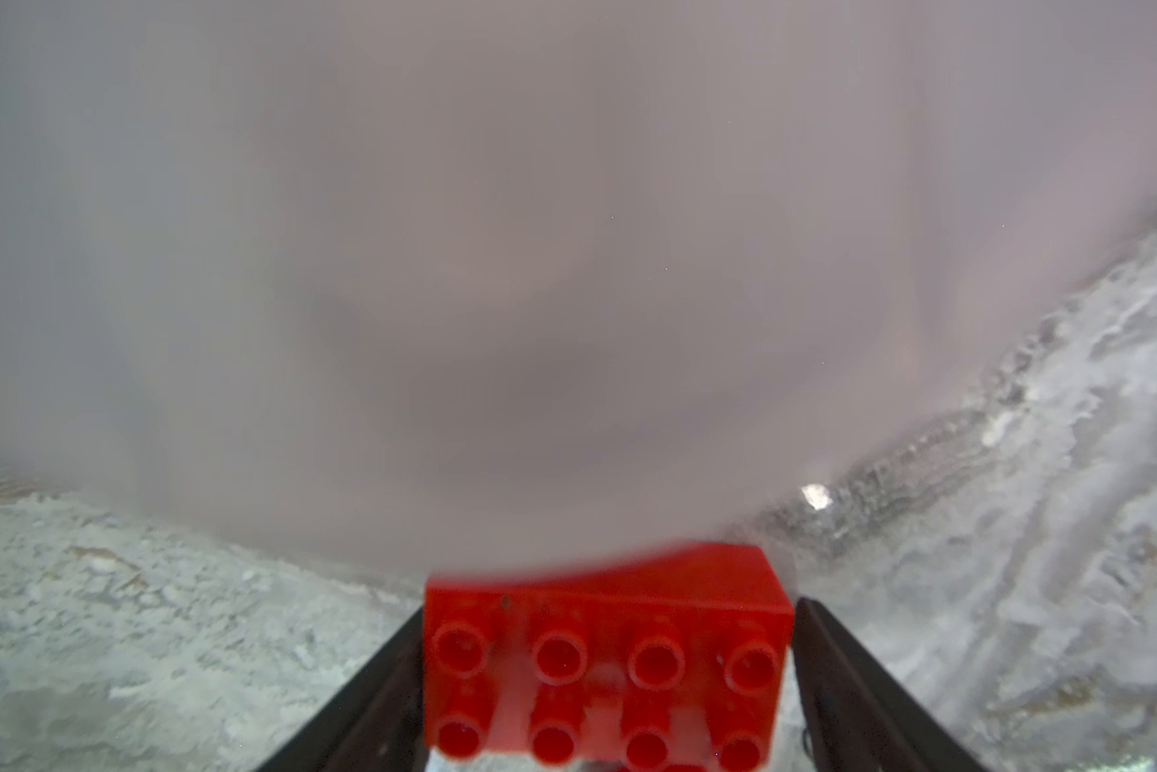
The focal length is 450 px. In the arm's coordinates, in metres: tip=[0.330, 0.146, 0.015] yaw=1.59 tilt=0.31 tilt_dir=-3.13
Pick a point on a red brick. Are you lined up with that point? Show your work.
Red brick: at (602, 645)
Where the gripper would land: (619, 628)
Gap right in the picture ≈ -0.004 m
Gap up in the picture ≈ 0.010 m, after correcting for the viewing angle (in raw pixels, the point is below the landing spot)
Picture right, in the arm's axes = (cos(yaw), sin(yaw)) = (cos(1.59), sin(1.59)) = (-0.019, 1.000)
Picture up, in the arm's axes = (-sin(yaw), cos(yaw)) = (-1.000, -0.019)
Move = gap right × picture right + gap up × picture up = -0.004 × (-0.019, 1.000) + 0.010 × (-1.000, -0.019) = (-0.010, -0.004) m
Goal = tip + move = (0.330, 0.146) + (-0.010, -0.004) = (0.320, 0.142) m
Distance to move = √((-0.010)² + (-0.004)²) = 0.011 m
Lined up (within 0.02 m)? 0.011 < 0.02, so yes
